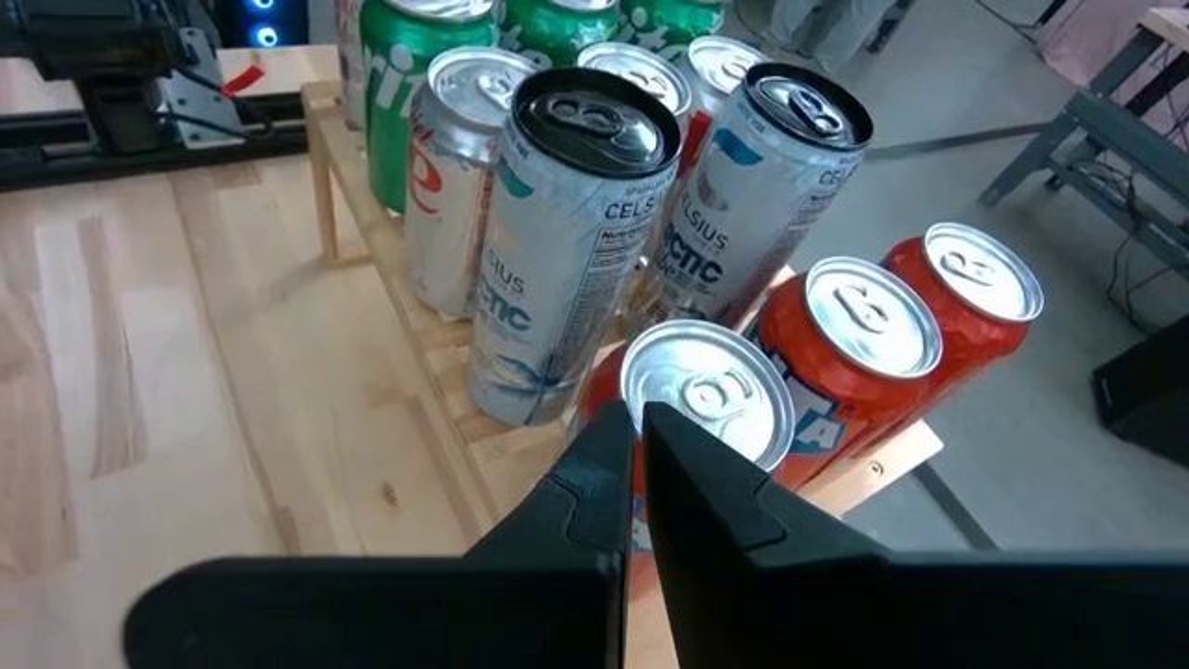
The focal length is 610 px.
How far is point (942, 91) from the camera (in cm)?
306.0
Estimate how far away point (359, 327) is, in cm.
49.0
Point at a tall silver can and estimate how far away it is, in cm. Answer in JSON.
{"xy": [476, 75], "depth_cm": 24.4}
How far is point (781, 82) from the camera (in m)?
0.234
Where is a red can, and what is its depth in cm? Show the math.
Position in the image: (844, 331)
Edge pixels: (784, 285), (877, 435)
Size in pixels = √((877 - 784)² + (435 - 285)²) = 176 px
Physical size ≈ 6.5 cm
Distance from the camera = focal length × physical size / size in pixels = 610 × 6.5 / 176 = 22.5 cm
